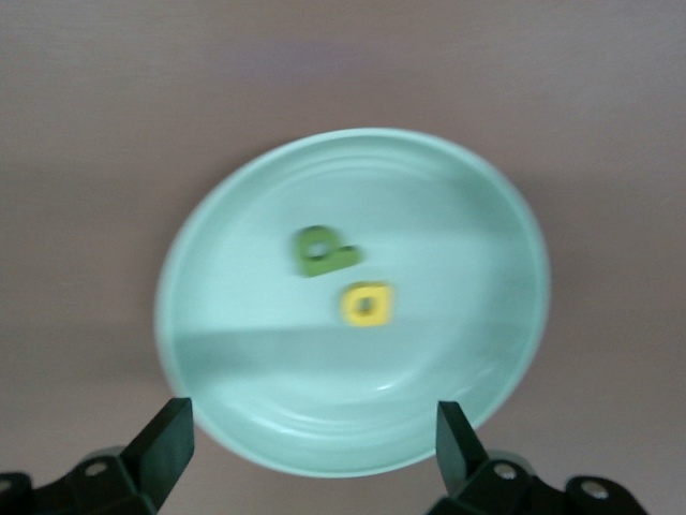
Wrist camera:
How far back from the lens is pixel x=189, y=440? 14.7 cm.
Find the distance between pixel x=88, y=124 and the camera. 18.7 cm.
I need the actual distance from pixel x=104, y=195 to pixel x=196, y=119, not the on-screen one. 5.8 cm.
